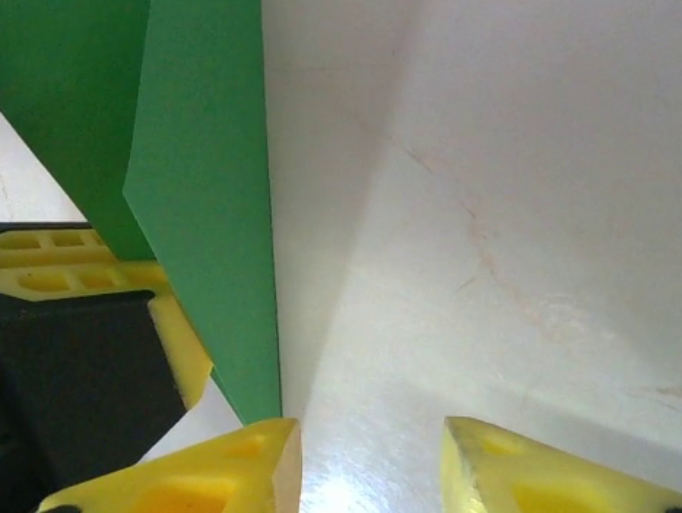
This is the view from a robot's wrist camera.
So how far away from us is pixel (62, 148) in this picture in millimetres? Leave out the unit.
144
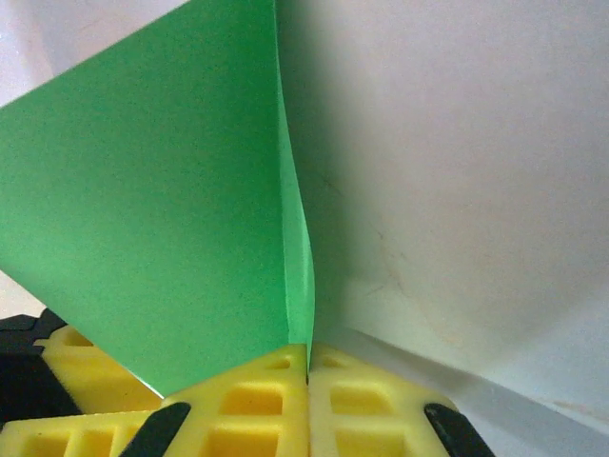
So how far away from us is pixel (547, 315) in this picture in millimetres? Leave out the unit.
65
